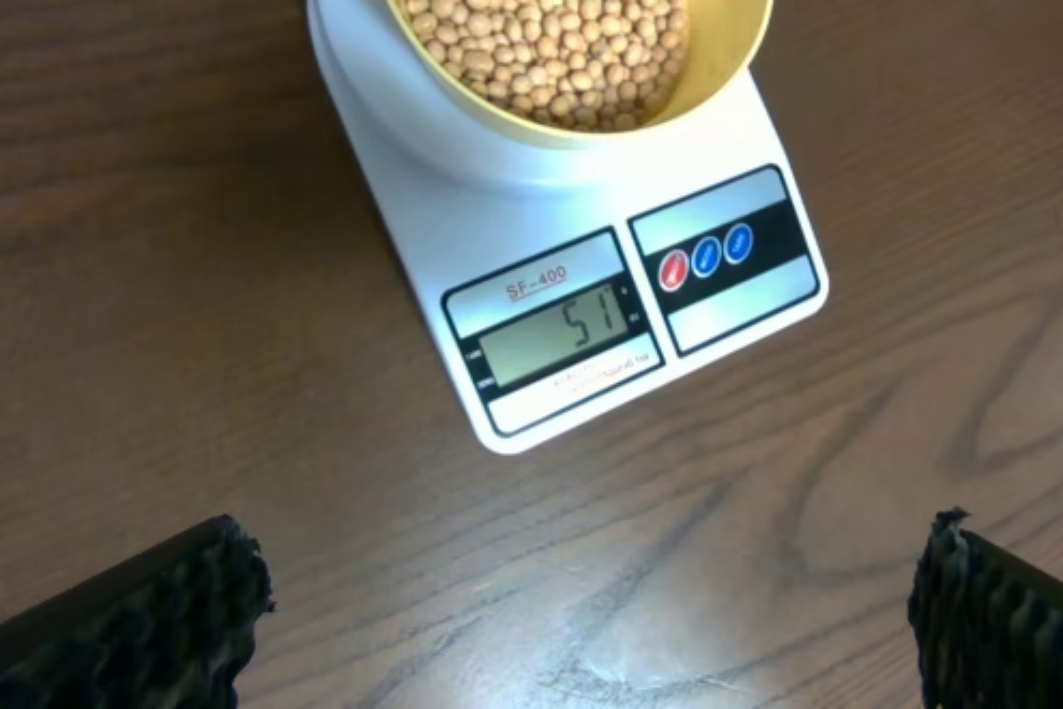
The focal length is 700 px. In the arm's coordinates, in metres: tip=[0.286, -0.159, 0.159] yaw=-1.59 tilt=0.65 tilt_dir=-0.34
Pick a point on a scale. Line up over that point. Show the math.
Scale: pixel (610, 261)
Spot straight below the gripper: (483, 481)
Gap right in the image ≈ 0.041 m
Gap up in the image ≈ 0.080 m
Image right, in the arm's axes = (cos(yaw), sin(yaw)) = (cos(-1.59), sin(-1.59)) = (-0.019, -1.000)
Image up, in the arm's axes = (-sin(yaw), cos(yaw)) = (1.000, -0.019)
Move = gap right × image right + gap up × image up = 0.041 × (-0.019, -1.000) + 0.080 × (1.000, -0.019) = (0.079, -0.043) m
Goal = tip + move = (0.286, -0.159) + (0.079, -0.043) = (0.365, -0.202) m
Length of the move = √(0.079² + (-0.043)²) = 0.090 m
Lined up to begin with (within 0.02 m)? 0.090 ≥ 0.02, so no
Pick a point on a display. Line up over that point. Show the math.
Display: pixel (572, 325)
Spot straight below the gripper: (483, 481)
Gap right in the image ≈ 0.028 m
Gap up in the image ≈ 0.056 m
Image right, in the arm's axes = (cos(yaw), sin(yaw)) = (cos(-1.59), sin(-1.59)) = (-0.019, -1.000)
Image up, in the arm's axes = (-sin(yaw), cos(yaw)) = (1.000, -0.019)
Move = gap right × image right + gap up × image up = 0.028 × (-0.019, -1.000) + 0.056 × (1.000, -0.019) = (0.055, -0.029) m
Goal = tip + move = (0.286, -0.159) + (0.055, -0.029) = (0.341, -0.188) m
Length of the move = √(0.055² + (-0.029)²) = 0.062 m
Lined up to begin with (within 0.02 m)? 0.062 ≥ 0.02, so no
